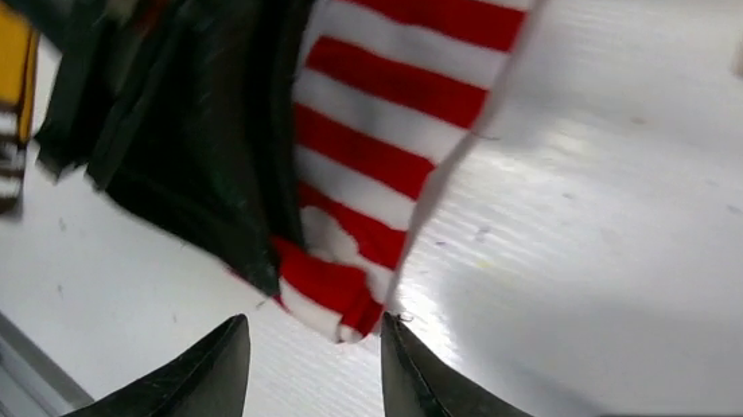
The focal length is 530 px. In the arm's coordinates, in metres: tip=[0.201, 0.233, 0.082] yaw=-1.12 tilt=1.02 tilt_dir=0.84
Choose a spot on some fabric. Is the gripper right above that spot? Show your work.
Fabric: pixel (420, 22)
Going straight down, the gripper lands at: (417, 316)
Error right in the picture ≈ 0.008 m
Error up in the picture ≈ 0.111 m
Picture right, in the arm's axes = (cos(yaw), sin(yaw)) = (cos(-1.12), sin(-1.12)) = (0.436, -0.900)
Picture up, in the arm's axes = (-sin(yaw), cos(yaw)) = (0.900, 0.436)
Move = error right · picture right + error up · picture up = 0.008 · (0.436, -0.900) + 0.111 · (0.900, 0.436) = (0.103, 0.041) m
Goal = tip + move = (0.201, 0.233) + (0.103, 0.041) = (0.304, 0.274) m
Length of the move = √(0.103² + 0.041²) = 0.111 m
Lined up (within 0.02 m)? 0.111 ≥ 0.02, so no
